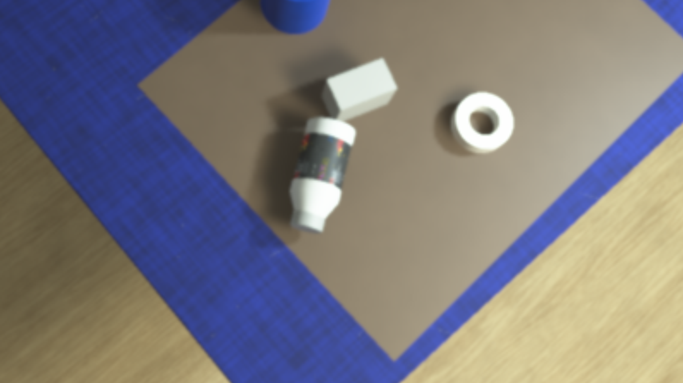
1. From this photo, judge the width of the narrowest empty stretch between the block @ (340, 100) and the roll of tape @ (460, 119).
3 inches
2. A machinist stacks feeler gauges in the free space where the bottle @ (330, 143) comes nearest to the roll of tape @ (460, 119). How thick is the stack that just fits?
4 inches
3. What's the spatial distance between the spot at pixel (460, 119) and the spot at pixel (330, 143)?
6 inches
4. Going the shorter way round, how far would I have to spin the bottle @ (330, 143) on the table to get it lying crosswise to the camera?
77°
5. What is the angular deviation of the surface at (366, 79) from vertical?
90°
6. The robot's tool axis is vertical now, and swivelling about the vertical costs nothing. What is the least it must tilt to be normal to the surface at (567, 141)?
0°
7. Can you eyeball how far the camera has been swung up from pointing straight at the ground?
15°
